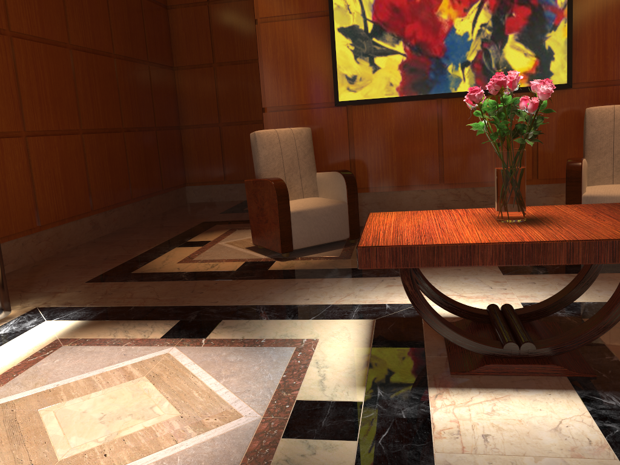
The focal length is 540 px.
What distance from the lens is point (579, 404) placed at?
1.78 meters

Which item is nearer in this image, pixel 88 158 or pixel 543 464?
pixel 543 464

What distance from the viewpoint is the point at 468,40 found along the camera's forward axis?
14.9 feet

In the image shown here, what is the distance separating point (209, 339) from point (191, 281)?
1074mm

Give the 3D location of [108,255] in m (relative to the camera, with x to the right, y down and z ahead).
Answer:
(-1.72, 0.38, 4.57)

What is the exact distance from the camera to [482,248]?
6.07 feet

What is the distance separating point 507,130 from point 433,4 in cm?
290

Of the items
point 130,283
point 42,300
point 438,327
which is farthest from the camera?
point 130,283

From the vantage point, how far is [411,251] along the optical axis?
1896 millimetres

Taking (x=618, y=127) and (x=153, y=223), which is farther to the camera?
(x=153, y=223)

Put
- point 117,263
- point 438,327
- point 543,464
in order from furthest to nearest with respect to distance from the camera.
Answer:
1. point 117,263
2. point 438,327
3. point 543,464

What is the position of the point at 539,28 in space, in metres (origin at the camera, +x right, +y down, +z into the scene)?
(1.90, -1.51, 4.44)

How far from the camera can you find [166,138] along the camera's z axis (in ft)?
23.1

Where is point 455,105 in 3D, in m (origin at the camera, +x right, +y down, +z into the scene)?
(1.28, -0.93, 4.72)

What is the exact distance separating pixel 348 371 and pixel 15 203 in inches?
133

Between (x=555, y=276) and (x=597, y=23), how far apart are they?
97.6 inches

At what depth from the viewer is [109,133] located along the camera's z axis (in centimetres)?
569

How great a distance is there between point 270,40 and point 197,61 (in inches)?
106

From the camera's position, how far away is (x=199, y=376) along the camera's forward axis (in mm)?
2187

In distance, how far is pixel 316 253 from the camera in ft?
13.5

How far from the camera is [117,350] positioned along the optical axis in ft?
8.25

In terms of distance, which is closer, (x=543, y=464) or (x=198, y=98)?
(x=543, y=464)

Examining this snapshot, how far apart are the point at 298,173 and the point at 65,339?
2.33m
